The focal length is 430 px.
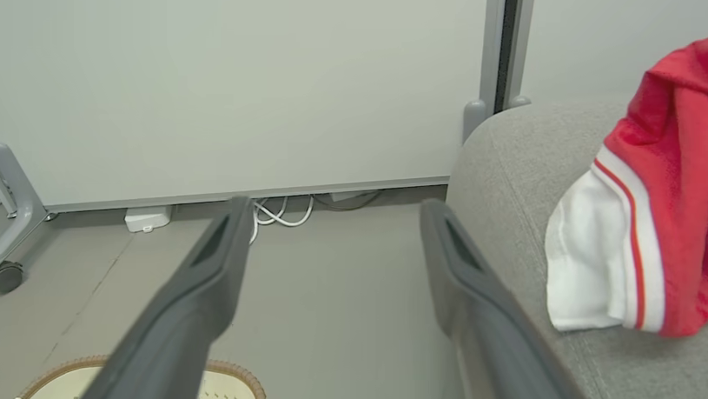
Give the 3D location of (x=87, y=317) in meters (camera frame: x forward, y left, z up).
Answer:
(0.746, 0.481, -0.213)

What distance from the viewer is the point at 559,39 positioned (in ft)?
2.35

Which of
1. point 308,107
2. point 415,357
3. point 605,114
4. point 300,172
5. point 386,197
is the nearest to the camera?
point 605,114

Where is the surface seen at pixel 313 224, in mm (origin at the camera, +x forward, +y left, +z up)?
(900, 88, -52)

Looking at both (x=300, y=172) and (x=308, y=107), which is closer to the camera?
(x=308, y=107)

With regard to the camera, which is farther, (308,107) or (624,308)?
(308,107)

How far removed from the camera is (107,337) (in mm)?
704

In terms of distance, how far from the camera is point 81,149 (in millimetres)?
834

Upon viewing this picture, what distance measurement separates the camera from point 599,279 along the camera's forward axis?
0.907ft

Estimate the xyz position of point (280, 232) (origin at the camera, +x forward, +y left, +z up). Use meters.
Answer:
(0.891, 0.157, -0.069)

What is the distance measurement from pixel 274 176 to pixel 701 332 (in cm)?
74.5

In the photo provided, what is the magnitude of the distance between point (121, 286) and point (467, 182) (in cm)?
69.0

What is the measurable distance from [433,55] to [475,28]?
79 millimetres

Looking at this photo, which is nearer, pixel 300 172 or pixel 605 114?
pixel 605 114

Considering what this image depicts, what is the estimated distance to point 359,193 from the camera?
37.56 inches

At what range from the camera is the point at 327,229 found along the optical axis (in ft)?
2.89

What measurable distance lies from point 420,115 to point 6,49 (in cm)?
75.8

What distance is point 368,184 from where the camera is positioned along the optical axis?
0.89 meters

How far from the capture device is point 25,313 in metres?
0.76

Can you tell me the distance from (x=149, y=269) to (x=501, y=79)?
2.525ft

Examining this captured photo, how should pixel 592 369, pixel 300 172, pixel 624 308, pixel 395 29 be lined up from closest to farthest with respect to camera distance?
pixel 624 308, pixel 592 369, pixel 395 29, pixel 300 172

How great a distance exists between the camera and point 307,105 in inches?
30.87

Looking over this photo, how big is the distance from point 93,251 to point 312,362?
576 mm
